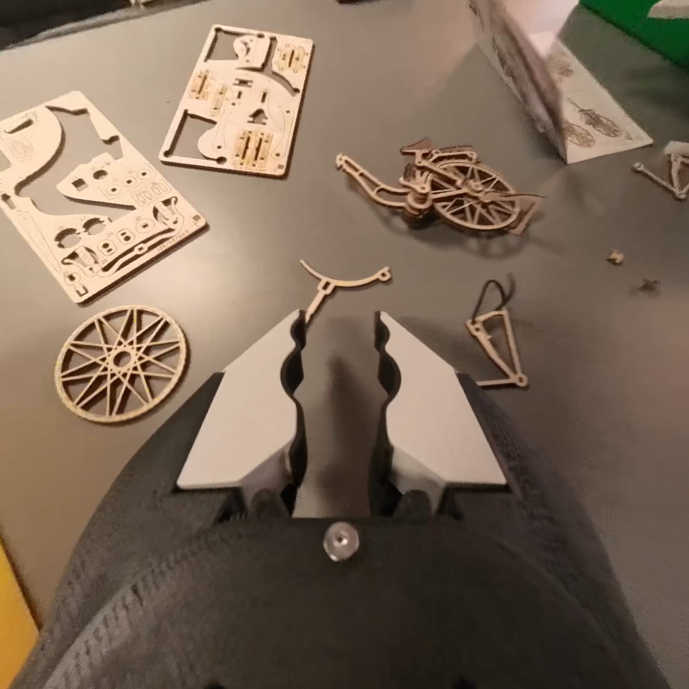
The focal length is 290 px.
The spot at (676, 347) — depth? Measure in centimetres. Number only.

18.7

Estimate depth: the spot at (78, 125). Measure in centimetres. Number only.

21.4

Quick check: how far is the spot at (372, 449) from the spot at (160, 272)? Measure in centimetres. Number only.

16.7

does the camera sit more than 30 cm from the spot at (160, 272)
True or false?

False

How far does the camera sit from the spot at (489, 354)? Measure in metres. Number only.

0.177

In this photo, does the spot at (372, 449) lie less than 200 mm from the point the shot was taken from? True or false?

True

